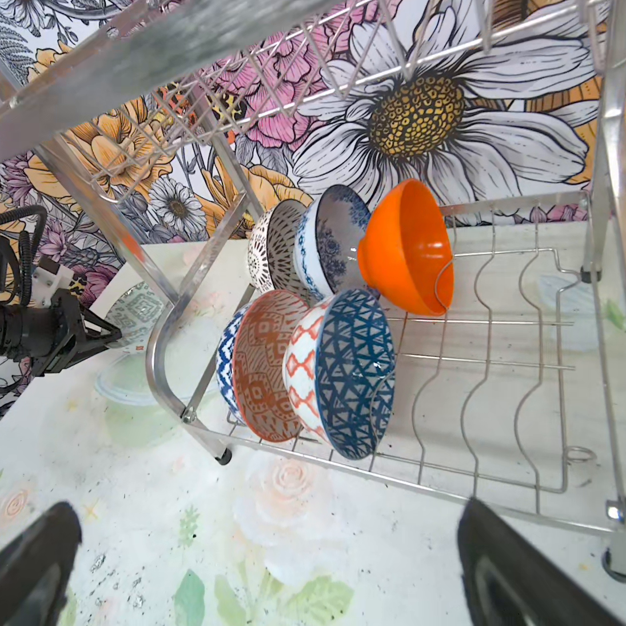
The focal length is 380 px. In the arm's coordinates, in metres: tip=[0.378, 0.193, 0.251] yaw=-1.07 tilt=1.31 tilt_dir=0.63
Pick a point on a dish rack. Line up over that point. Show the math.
Dish rack: pixel (511, 455)
Spot straight below the gripper: below the image
Offset right in the image ≈ 0.097 m
Offset up in the image ≈ 0.103 m
Image right, in the arm's axes = (cos(yaw), sin(yaw)) = (cos(-1.07), sin(-1.07)) = (0.480, -0.877)
Image up, in the arm's axes = (-sin(yaw), cos(yaw)) = (0.877, 0.480)
Move = offset right × image right + offset up × image up = 0.097 × (0.480, -0.877) + 0.103 × (0.877, 0.480) = (0.137, -0.036) m
New position = tip + move = (0.378, 0.193) + (0.137, -0.036) = (0.515, 0.157) m
Length of the move = √(0.137² + (-0.036)²) = 0.142 m
Already lined up (within 0.02 m)? 0.142 ≥ 0.02, so no
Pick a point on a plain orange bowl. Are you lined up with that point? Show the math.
Plain orange bowl: pixel (404, 274)
Spot straight below the gripper: below the image
Offset right in the image ≈ 0.063 m
Offset up in the image ≈ 0.194 m
Image right, in the arm's axes = (cos(yaw), sin(yaw)) = (cos(-1.07), sin(-1.07)) = (0.480, -0.877)
Image up, in the arm's axes = (-sin(yaw), cos(yaw)) = (0.877, 0.480)
Move = offset right × image right + offset up × image up = 0.063 × (0.480, -0.877) + 0.194 × (0.877, 0.480) = (0.200, 0.038) m
New position = tip + move = (0.378, 0.193) + (0.200, 0.038) = (0.578, 0.231) m
Length of the move = √(0.200² + 0.038²) = 0.204 m
Lined up (within 0.02 m)? 0.204 ≥ 0.02, so no
